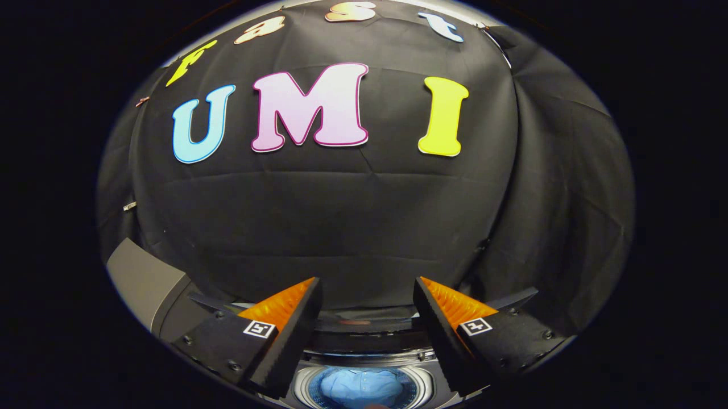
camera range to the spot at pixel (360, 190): 54.4 cm.
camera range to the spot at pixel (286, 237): 58.9 cm.
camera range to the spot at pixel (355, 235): 60.1 cm.
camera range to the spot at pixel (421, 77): 41.8 cm.
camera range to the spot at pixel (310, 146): 48.0 cm.
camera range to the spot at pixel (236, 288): 67.8 cm.
